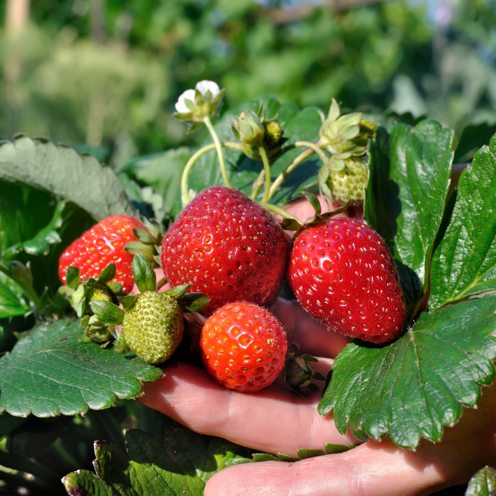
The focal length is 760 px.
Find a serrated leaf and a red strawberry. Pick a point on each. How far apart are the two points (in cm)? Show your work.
Serrated leaf: at (408, 194), depth ≈ 21.7 cm
Red strawberry: at (226, 249), depth ≈ 19.1 cm
Gap in the image plane ≈ 5.4 cm
Depth gap = 21.7 − 19.1 = 2.6 cm
Total distance = √(gap in the image plane² + depth gap²) = √(5.4² + 2.6²) = 6.0 cm
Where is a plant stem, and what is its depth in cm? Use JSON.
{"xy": [218, 149], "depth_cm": 22.4}
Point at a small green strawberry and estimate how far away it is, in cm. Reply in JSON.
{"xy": [150, 314], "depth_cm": 18.2}
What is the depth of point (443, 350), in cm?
17.8
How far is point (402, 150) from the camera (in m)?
0.220
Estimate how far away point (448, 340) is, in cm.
18.0
